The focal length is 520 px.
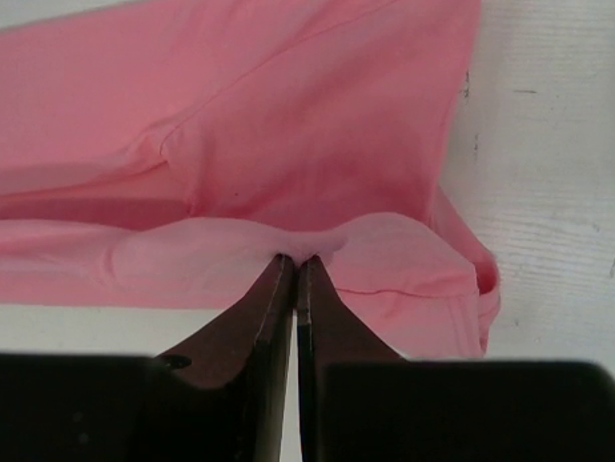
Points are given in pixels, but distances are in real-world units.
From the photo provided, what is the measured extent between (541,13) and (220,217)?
225 mm

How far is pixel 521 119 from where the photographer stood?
0.280 meters

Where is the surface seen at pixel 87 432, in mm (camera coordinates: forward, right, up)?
(32, -13, -12)

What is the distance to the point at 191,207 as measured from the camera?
35.2cm

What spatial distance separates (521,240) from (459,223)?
0.120 ft

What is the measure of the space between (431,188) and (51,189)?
0.271 m

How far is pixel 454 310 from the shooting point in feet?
0.882

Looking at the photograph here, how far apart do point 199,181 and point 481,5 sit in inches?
7.84

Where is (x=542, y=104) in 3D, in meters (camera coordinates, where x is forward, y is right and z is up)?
(0.274, 0.127, 0.068)

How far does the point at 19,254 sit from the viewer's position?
1.269 ft

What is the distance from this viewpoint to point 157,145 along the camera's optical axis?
0.343 meters

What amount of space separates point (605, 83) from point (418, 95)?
0.096 meters

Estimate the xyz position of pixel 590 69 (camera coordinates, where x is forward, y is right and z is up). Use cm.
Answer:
(26.2, 14.7, 8.4)

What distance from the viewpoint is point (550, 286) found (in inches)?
12.06

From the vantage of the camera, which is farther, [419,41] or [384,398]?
[419,41]

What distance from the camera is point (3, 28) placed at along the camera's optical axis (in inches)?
13.74

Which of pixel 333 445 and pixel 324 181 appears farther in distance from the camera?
pixel 324 181

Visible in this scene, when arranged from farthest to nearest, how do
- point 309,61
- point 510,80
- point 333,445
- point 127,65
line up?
point 127,65
point 309,61
point 510,80
point 333,445

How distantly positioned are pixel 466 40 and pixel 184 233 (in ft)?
0.661

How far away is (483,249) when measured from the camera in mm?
308

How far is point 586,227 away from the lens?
0.289 m

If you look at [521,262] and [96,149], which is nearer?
[521,262]

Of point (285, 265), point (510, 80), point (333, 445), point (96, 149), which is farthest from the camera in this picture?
point (96, 149)
